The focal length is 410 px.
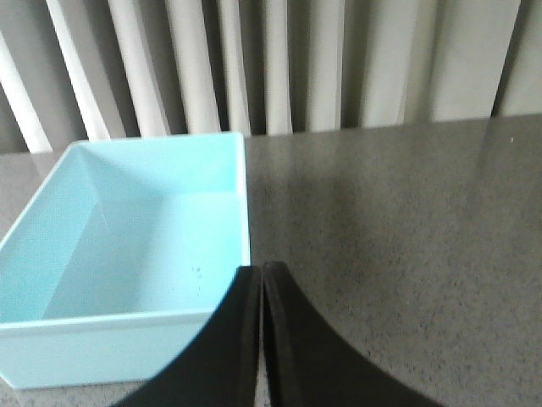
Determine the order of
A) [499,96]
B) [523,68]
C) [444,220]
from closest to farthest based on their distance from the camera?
1. [444,220]
2. [523,68]
3. [499,96]

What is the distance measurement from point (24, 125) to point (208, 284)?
49.8cm

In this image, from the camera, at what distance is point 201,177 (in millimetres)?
618

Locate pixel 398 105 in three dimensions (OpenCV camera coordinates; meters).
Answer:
(0.240, -0.149, 0.789)

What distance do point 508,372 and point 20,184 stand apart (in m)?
0.72

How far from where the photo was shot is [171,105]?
0.77 metres

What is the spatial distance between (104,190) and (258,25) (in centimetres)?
36.6

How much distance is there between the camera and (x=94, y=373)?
1.195ft

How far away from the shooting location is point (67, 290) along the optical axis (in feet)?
1.57

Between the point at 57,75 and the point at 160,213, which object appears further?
the point at 57,75

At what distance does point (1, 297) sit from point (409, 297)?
41.1cm

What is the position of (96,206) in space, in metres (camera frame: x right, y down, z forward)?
(-0.259, 0.032, 0.616)

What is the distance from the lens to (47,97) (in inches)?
28.63

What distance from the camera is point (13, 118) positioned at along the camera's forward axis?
29.90 inches

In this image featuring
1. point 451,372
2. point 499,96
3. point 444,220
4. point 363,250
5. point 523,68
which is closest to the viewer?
point 451,372

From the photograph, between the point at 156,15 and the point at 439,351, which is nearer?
the point at 439,351

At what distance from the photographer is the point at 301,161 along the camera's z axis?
28.11 inches

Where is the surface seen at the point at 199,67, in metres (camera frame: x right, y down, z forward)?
(-0.124, -0.201, 0.714)

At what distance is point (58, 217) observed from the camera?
1.690 feet

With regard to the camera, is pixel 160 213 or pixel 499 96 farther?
pixel 499 96

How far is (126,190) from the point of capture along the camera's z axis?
62.1 cm

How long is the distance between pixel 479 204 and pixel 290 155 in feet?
1.01

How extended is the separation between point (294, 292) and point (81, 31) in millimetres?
700
